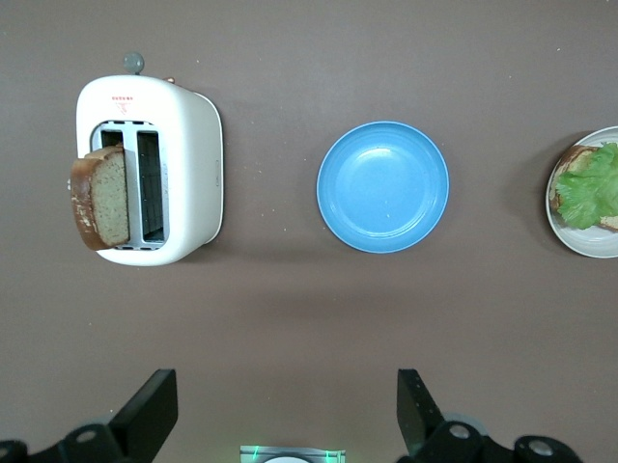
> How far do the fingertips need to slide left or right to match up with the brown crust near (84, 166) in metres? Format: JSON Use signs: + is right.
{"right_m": -0.216}
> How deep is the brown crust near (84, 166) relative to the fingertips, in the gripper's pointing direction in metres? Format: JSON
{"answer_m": 0.215}
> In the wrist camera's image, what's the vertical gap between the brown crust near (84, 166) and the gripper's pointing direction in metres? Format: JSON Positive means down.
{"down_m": -0.113}
